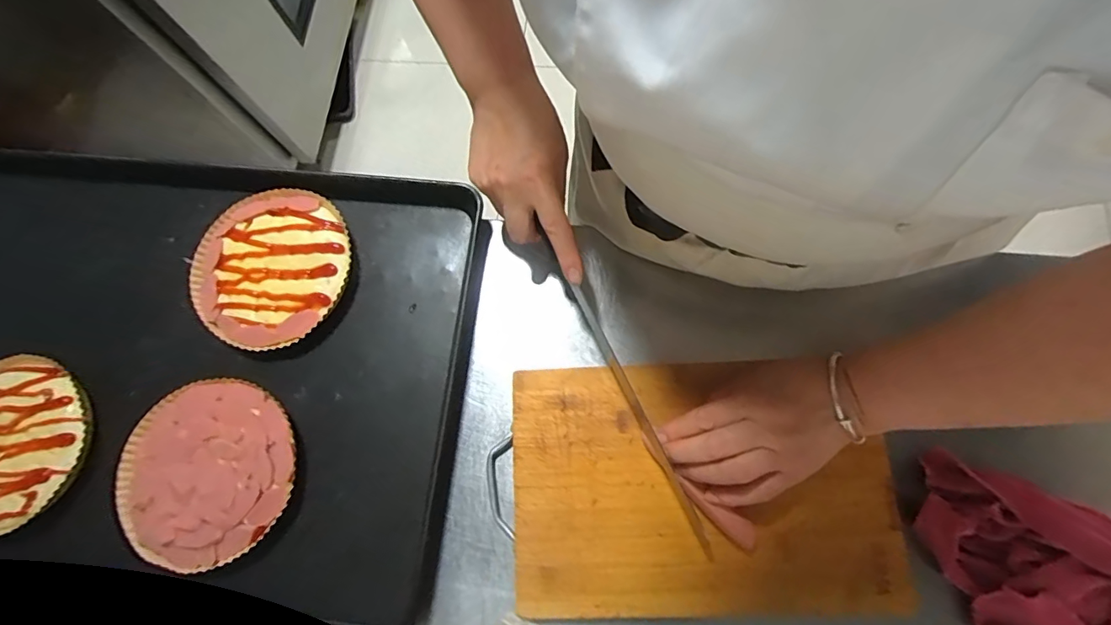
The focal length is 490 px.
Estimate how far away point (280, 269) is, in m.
0.445
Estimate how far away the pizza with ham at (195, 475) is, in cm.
40.2
